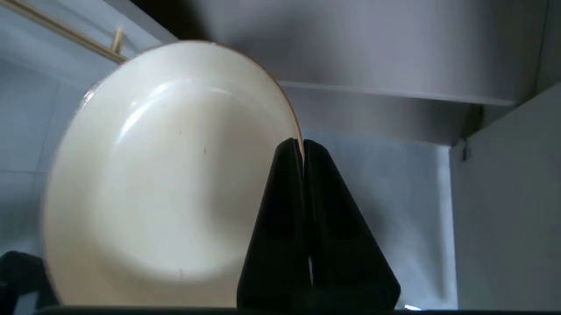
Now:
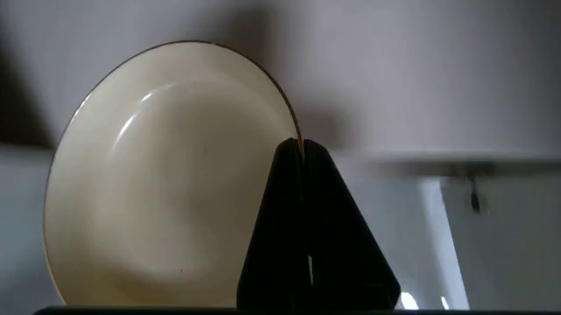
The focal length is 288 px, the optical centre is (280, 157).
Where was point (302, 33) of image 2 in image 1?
[371, 25]
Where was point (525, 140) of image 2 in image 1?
[474, 94]
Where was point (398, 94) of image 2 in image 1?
[415, 63]
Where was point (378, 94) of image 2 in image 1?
[405, 62]
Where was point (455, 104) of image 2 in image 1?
[443, 72]
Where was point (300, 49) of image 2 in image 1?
[368, 34]
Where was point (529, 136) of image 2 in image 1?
[476, 92]
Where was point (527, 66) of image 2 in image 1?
[484, 57]
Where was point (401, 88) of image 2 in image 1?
[418, 61]
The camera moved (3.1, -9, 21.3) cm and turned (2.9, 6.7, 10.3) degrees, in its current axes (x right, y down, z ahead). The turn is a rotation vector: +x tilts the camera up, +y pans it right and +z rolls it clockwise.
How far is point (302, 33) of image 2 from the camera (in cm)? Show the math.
Match in image 1: (371, 25)
Lens distortion: small
Without the rotation = (371, 25) rotated by (-2.9, -6.7, -10.3) degrees = (311, 35)
Parallax in x = 311 - 302 = 9 px, too small to triangulate
Depth by eye: about 22.1 cm
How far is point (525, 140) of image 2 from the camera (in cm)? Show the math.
Match in image 1: (474, 94)
Lens distortion: small
Without the rotation = (474, 94) rotated by (-2.9, -6.7, -10.3) degrees = (415, 84)
Parallax in x = 415 - 525 = -110 px
Pixels from centre = 415 - 280 = 135 px
Depth = (focal length * move right - pixels from centre * move ahead) / parallax = (288 * 3.1 - 135 * 21.3) / (-110) = (892.8 - 2875.5) / (-110) = -1982.7 / (-110) = 18.0 cm
